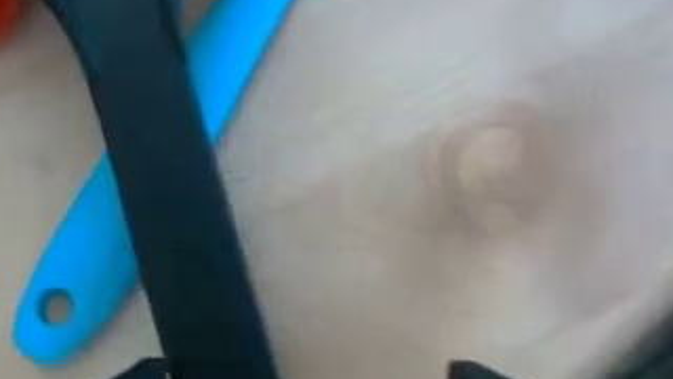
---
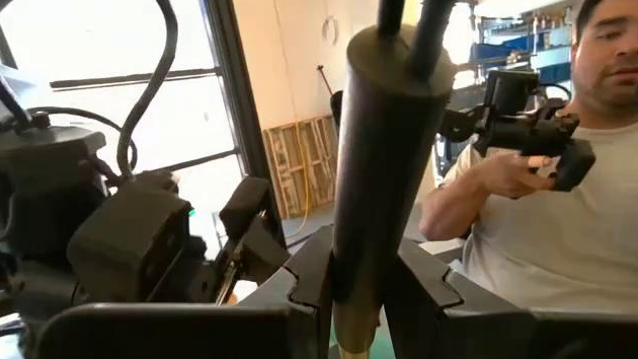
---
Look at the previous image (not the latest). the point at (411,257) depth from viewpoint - 13.4 centimetres
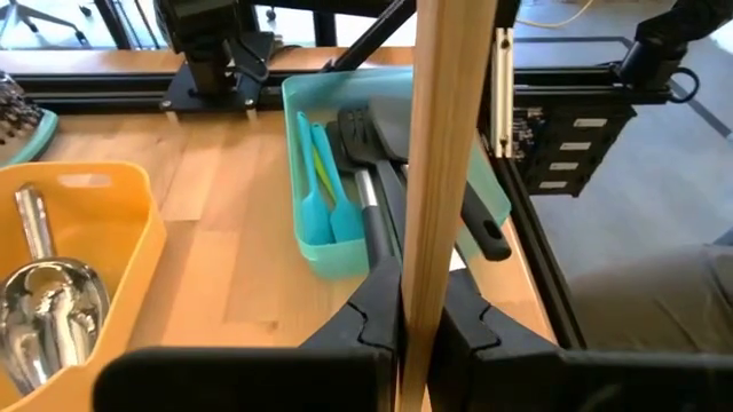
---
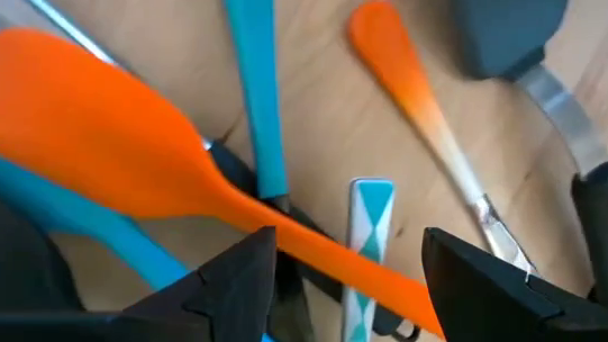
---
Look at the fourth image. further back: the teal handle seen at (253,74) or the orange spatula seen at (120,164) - The teal handle
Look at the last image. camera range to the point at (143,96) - 10.3 centimetres
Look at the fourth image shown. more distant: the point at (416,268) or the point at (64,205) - The point at (416,268)
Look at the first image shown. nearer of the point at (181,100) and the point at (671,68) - The point at (181,100)
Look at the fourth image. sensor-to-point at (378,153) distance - 15.8 centimetres
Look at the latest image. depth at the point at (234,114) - 13.7 centimetres
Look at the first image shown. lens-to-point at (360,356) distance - 12.8 centimetres
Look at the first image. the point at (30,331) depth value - 11.5 centimetres
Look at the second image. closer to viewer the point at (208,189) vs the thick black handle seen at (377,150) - The thick black handle seen at (377,150)
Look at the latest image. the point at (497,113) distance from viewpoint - 17.4 centimetres
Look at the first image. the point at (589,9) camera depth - 15.1 centimetres
